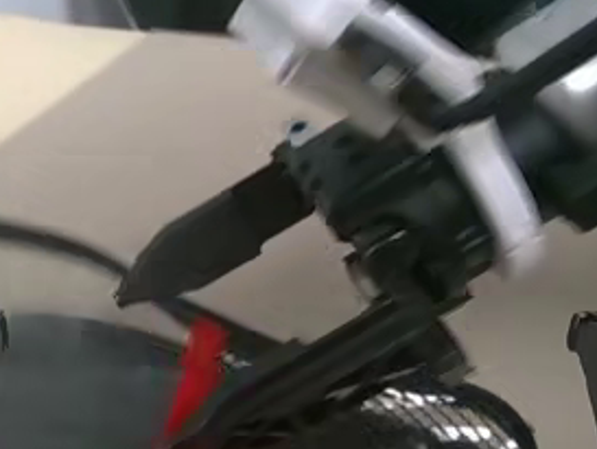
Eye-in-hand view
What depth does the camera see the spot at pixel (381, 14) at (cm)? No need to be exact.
Approximately 22 centimetres
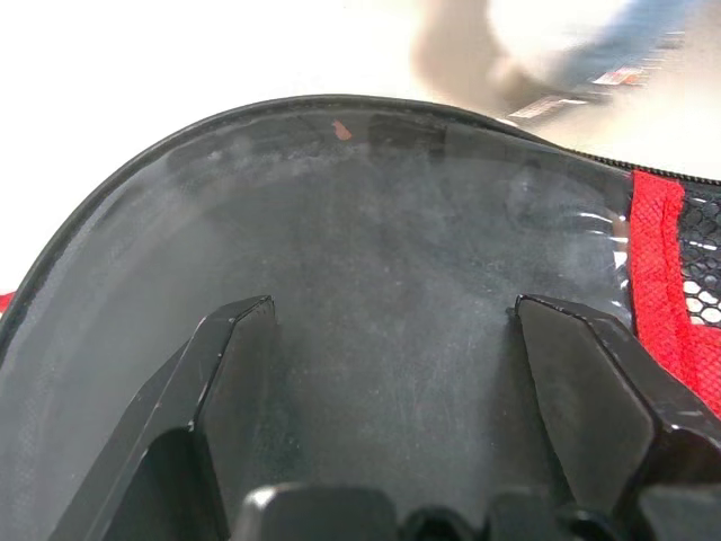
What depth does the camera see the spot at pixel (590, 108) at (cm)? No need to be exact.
Approximately 14 centimetres
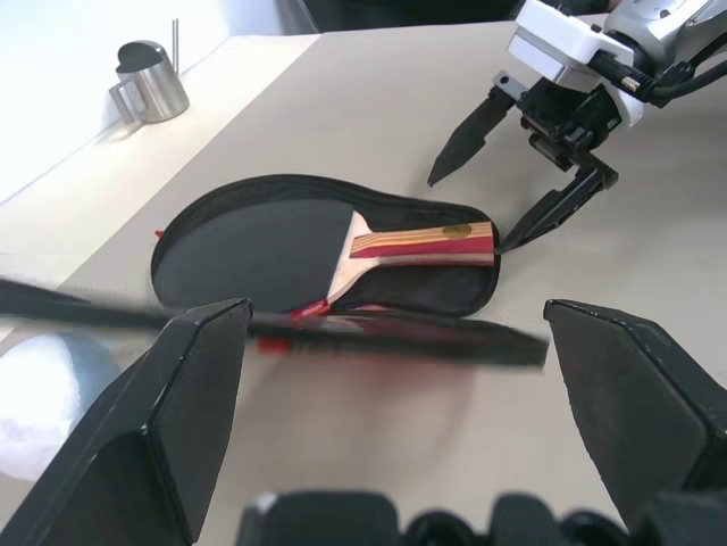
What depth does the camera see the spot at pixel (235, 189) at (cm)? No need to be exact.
Approximately 42 centimetres
